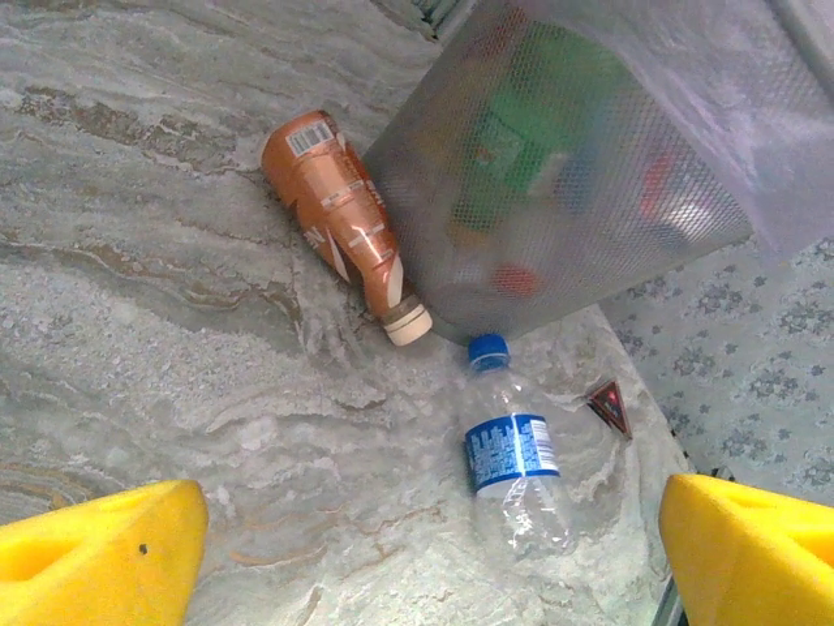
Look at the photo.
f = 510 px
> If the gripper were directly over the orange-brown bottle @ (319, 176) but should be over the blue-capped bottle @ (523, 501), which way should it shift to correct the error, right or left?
right
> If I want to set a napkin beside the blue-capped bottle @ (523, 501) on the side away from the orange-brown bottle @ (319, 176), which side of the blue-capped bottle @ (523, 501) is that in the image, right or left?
right
